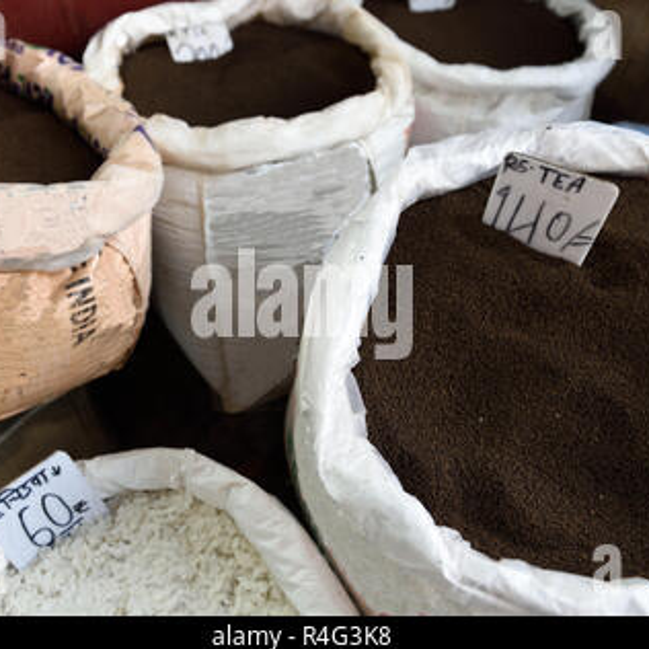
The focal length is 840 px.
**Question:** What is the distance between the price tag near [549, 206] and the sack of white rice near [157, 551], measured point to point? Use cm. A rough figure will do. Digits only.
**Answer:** 52

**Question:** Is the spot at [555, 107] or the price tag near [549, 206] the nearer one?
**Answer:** price tag near [549, 206]

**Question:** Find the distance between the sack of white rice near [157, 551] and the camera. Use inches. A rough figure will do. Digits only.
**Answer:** 34

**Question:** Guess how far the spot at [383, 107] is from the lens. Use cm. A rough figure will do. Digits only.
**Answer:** 101

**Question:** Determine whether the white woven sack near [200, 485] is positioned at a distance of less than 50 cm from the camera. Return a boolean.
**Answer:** false

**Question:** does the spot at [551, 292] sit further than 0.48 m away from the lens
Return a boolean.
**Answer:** true

